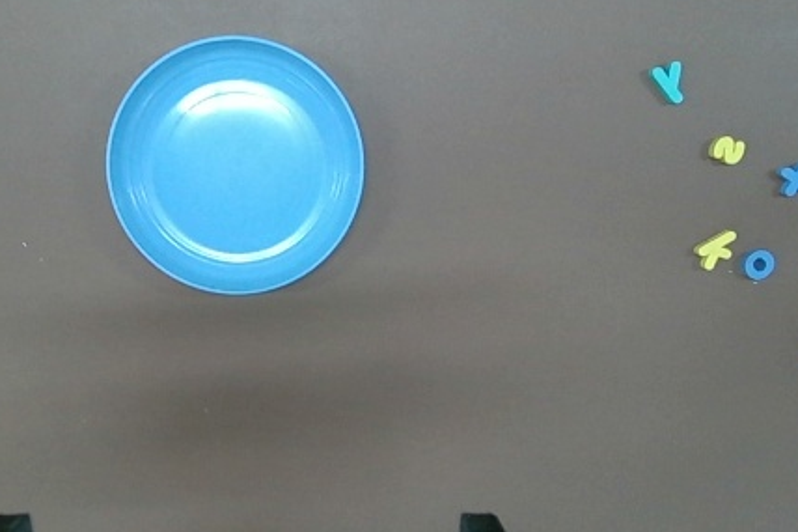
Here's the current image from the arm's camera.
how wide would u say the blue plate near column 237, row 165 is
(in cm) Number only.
19.9
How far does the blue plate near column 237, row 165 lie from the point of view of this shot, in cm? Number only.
57.1
